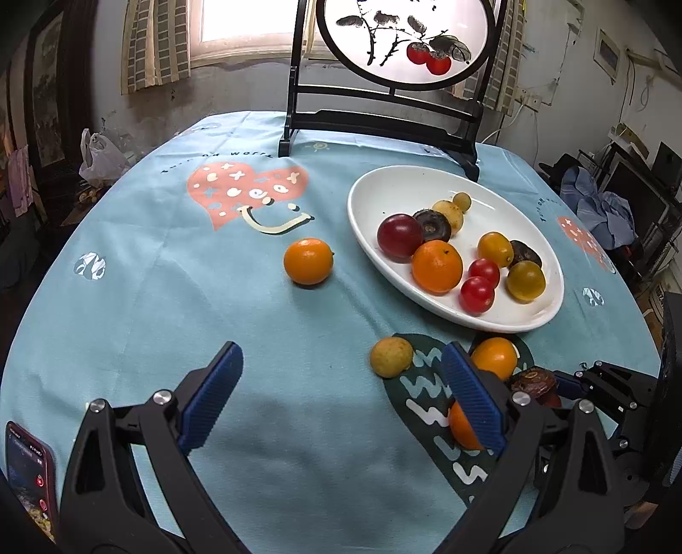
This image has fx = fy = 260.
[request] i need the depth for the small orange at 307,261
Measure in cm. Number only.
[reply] 19.5
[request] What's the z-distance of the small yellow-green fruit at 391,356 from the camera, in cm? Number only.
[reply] 15.6
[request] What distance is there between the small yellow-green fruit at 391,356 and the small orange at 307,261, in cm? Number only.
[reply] 9.2
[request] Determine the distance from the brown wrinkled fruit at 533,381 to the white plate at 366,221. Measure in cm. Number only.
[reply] 20.8
